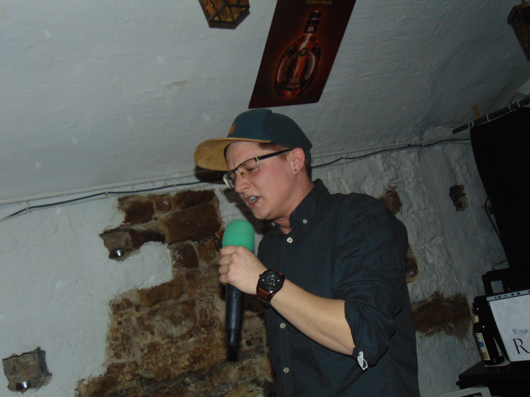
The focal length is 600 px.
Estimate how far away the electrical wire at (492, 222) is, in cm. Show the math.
Opposite edges: (486, 198), (499, 240)
True size ≈ 19.8 cm
Apparent size = sqrt((499 - 486)^2 + (240 - 198)^2) = 44 px
Depth = focal length * true size / apparent size = 600 * 19.8 / 44 = 270.0 cm
